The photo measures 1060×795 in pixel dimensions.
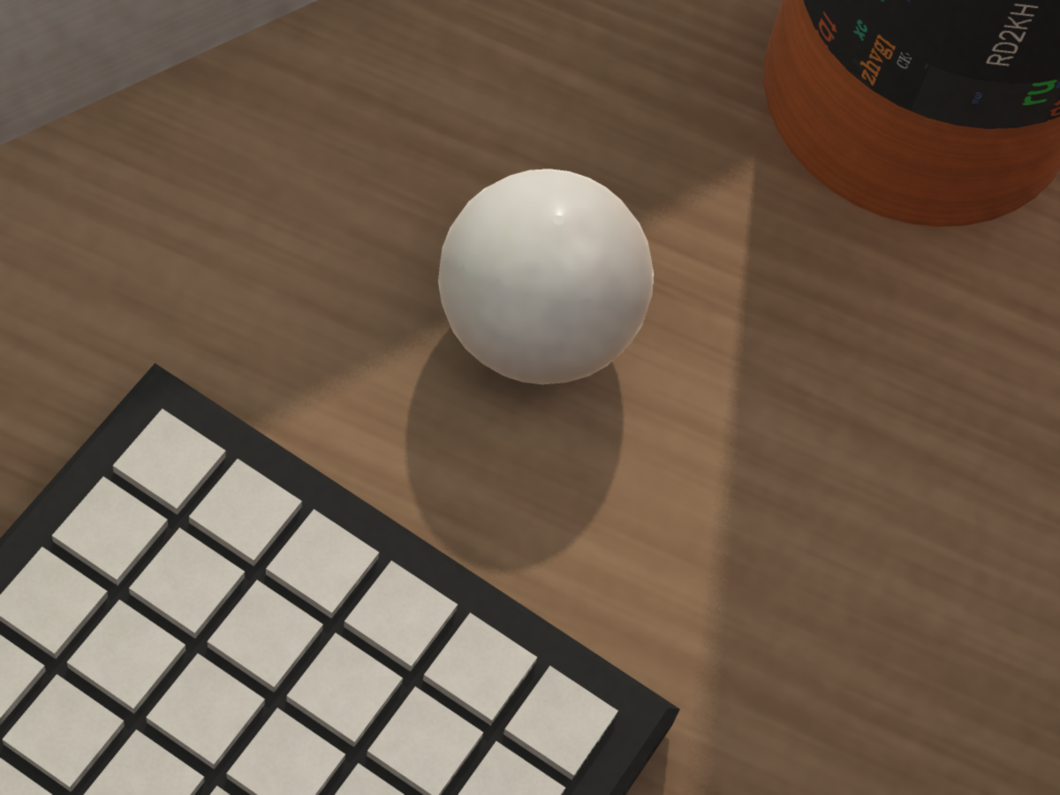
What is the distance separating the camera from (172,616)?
439mm

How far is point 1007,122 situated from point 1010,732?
0.13 meters

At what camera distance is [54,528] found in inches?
17.62

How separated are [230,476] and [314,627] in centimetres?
3.7

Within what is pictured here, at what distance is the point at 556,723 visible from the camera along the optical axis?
0.44 m

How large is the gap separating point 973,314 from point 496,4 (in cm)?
13.4

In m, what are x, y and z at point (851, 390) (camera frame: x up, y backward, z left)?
(0.001, -0.498, -0.071)

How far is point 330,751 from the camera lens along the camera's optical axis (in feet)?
1.41

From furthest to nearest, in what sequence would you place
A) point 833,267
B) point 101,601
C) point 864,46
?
1. point 833,267
2. point 864,46
3. point 101,601

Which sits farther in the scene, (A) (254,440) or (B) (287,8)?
(B) (287,8)

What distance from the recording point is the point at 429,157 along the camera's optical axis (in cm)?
51.5

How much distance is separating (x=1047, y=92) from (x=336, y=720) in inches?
7.81

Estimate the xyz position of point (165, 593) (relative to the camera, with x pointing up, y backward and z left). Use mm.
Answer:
(-38, -441, 71)

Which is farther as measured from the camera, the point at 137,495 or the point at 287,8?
the point at 287,8

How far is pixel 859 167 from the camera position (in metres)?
0.51

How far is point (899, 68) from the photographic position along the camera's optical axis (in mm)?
477

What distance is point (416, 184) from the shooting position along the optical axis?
51.1cm
